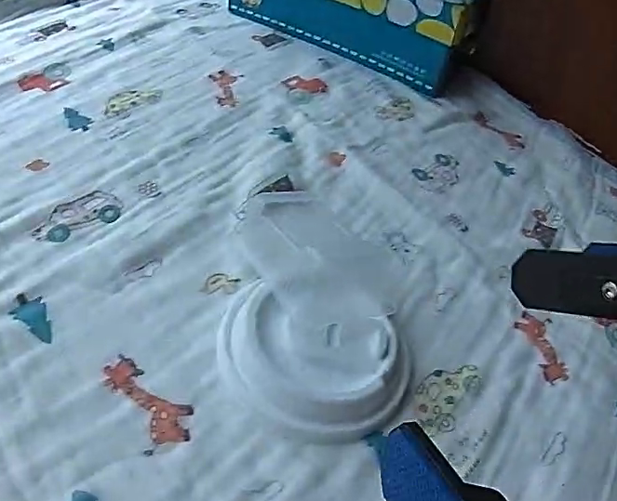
the spot at x=581, y=187 depth beyond the spot at x=19, y=108 = 2.9 inches.
the spot at x=145, y=326 or the spot at x=148, y=161 in front = The spot at x=145, y=326.
depth to the spot at x=354, y=368 = 9.9 inches.
